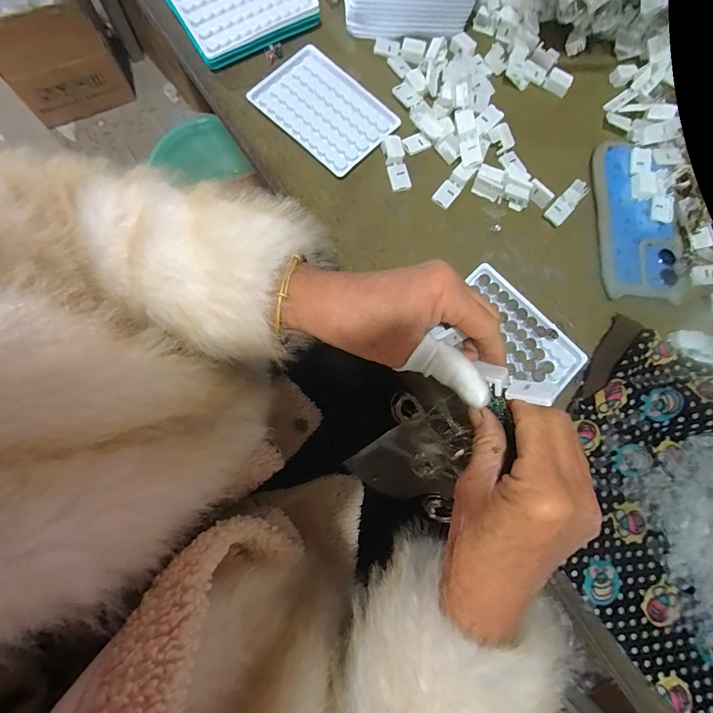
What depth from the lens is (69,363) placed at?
0.501 feet

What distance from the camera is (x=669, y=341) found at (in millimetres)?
362

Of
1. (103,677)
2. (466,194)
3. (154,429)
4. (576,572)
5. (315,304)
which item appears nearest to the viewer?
(103,677)

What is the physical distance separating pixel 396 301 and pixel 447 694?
205 mm

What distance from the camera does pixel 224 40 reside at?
37.5 cm

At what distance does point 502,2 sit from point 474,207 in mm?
242

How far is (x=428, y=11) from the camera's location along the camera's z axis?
1.281 ft

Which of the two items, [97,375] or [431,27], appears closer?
[97,375]

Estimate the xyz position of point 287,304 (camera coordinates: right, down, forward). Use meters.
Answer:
(-0.041, -0.031, 0.227)

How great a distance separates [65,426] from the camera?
15.0cm

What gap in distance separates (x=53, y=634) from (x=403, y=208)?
14.86 inches

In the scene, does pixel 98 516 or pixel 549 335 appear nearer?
pixel 98 516

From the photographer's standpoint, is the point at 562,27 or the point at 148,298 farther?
the point at 562,27

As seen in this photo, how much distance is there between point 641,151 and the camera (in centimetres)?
39.1

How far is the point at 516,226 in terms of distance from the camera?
380 mm

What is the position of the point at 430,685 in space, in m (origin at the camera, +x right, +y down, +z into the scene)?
(0.038, 0.170, 0.195)

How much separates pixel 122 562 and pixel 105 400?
7.0 cm

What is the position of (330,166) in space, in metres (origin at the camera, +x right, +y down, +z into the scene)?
(-0.026, -0.188, 0.375)

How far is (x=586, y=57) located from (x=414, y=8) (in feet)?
0.686

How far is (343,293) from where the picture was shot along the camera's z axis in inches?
8.68

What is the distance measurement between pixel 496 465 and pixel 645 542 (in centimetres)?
20.9

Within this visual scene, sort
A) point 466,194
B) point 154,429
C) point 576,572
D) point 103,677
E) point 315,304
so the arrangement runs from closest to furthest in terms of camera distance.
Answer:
point 103,677 → point 154,429 → point 315,304 → point 576,572 → point 466,194

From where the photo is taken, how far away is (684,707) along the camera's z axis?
0.294 metres
